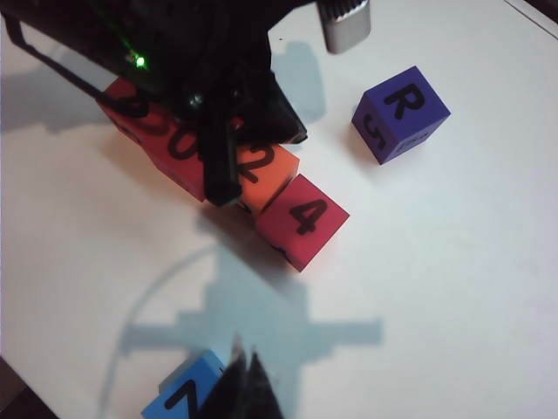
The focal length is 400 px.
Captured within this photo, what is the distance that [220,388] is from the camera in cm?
8.2

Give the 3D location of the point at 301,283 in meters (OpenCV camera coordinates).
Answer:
(0.014, 0.062, 0.327)

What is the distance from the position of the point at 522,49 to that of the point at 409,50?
0.379 ft

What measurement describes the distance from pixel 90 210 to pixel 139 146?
68 mm

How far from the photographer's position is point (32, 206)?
331mm

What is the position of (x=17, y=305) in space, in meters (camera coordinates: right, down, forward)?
(-0.208, 0.076, 0.311)

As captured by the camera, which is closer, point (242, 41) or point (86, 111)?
point (242, 41)

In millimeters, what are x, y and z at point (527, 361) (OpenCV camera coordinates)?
(196, 124, 320)

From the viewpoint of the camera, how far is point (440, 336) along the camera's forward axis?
1.056 feet

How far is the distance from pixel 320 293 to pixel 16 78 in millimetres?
332

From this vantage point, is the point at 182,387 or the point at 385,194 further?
the point at 385,194

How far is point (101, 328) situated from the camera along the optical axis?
310 mm

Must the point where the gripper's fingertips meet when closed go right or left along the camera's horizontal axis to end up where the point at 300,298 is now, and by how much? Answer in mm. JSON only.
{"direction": "right", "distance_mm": 22}

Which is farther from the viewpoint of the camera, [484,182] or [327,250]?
[484,182]

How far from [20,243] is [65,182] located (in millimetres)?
61

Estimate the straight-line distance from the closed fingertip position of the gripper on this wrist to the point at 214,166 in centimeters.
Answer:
12.2

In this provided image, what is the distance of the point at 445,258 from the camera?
0.338 m

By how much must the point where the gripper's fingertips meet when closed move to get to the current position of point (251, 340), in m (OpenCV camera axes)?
(-0.017, 0.067, 0.218)

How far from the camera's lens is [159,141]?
0.298 metres

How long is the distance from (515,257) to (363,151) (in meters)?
0.158

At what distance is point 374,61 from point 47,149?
0.307m

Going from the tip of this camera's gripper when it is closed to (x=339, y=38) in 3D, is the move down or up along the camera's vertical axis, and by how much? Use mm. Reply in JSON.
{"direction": "up", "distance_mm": 118}

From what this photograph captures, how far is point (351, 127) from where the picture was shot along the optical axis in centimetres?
36.4

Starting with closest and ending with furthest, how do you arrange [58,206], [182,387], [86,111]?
1. [182,387]
2. [58,206]
3. [86,111]

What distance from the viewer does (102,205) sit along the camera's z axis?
0.334 m

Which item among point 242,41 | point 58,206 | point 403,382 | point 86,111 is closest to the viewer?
point 242,41

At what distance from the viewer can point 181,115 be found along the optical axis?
0.211 meters
